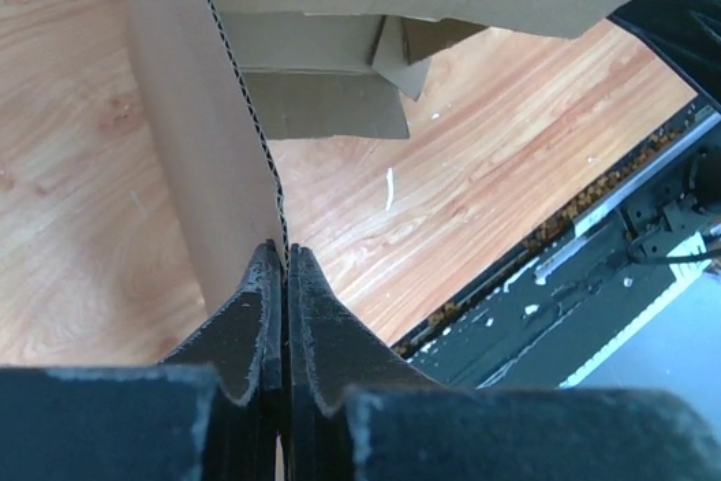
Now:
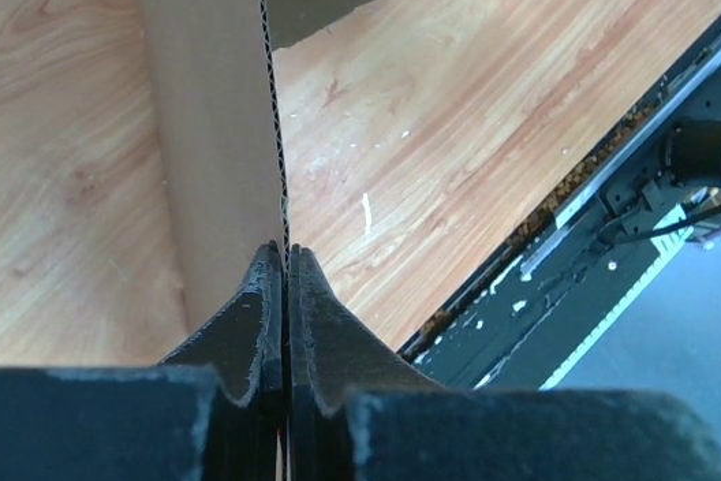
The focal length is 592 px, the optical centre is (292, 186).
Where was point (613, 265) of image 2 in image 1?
[629, 282]
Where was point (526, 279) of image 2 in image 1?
[540, 283]
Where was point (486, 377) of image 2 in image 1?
[491, 378]
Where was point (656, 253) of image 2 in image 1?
[672, 278]
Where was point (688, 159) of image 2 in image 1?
[712, 185]
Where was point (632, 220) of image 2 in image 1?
[652, 240]
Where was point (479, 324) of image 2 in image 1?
[489, 322]
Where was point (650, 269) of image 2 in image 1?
[666, 293]
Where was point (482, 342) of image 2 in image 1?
[491, 340]
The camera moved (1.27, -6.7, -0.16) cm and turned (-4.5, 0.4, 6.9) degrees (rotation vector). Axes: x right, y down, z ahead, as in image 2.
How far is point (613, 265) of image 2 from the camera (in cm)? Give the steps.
Match in image 1: (629, 282)
Lens distortion: small
Without the rotation = (629, 282) rotated by (4.5, -0.4, -6.9) degrees = (627, 194)
Parallax in y = 194 - 265 = -71 px
Pixels from centre = 194 - 186 = 8 px
Depth = (focal length · move down - pixels from centre · move ahead) / parallax = (592 · (-6.7) - 8 · (-0.16)) / (-71) = (-3966.4 - (-1.28)) / (-71) = -3965.12 / (-71) = 55.8 cm
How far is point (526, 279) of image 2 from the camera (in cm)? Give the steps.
Match in image 1: (540, 283)
Lens distortion: small
Without the rotation = (540, 283) rotated by (4.5, -0.4, -6.9) degrees = (540, 206)
Parallax in y = 206 - 279 = -73 px
Pixels from centre = 206 - 186 = 20 px
Depth = (focal length · move down - pixels from centre · move ahead) / parallax = (592 · (-6.7) - 20 · (-0.16)) / (-73) = (-3966.4 - (-3.2)) / (-73) = -3963.2 / (-73) = 54.3 cm
